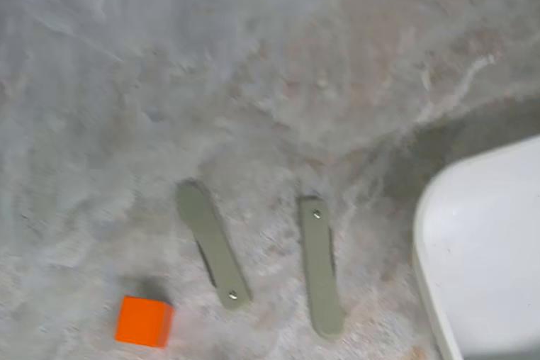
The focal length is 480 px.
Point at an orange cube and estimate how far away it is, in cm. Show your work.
Position in the image: (144, 320)
Endpoints: (118, 317), (170, 326)
Size in pixels = sqrt((170 - 118)^2 + (326 - 317)^2) = 53 px
Real size: about 3.5 cm
Distance = focal length * real size / size in pixels = 480 * 3.5 / 53 = 31.7 cm
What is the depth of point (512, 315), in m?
0.342
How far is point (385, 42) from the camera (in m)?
0.397
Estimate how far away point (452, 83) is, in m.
0.387
